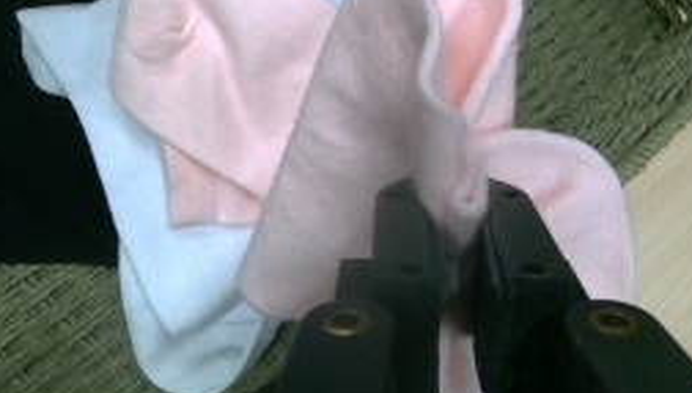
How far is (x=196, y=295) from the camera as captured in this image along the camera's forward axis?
0.224 m

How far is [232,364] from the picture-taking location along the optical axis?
0.237 metres

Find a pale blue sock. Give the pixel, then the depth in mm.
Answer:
(152,256), 225 mm

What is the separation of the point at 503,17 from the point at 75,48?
0.615ft

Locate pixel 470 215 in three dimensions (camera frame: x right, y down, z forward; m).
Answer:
(0.020, 0.003, 0.095)

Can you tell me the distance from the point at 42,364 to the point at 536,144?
225 millimetres

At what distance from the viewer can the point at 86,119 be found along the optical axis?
0.771ft

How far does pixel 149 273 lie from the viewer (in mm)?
224

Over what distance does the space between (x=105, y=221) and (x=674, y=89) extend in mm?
219

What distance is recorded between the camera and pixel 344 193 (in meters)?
0.121

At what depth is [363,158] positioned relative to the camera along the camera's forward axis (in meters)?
0.114

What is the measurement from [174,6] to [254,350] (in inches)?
5.24

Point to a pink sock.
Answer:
(410, 94)

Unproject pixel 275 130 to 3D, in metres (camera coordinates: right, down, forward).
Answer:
(-0.026, -0.025, 0.228)

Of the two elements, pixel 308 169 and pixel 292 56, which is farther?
pixel 292 56

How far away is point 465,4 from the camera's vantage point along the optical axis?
0.339ft

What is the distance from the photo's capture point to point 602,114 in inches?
9.89

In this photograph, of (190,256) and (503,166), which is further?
(190,256)

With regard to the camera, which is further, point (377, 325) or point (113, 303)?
point (113, 303)
